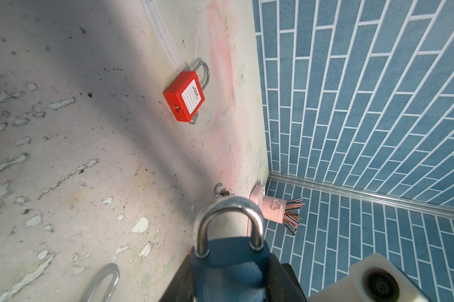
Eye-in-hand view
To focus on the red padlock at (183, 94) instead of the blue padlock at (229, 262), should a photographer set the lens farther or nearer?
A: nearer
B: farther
B: farther
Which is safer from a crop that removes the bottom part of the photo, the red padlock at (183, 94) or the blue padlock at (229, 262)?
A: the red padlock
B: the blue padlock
A: the red padlock
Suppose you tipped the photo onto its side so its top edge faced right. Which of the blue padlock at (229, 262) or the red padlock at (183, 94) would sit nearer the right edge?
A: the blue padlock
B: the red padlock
B: the red padlock
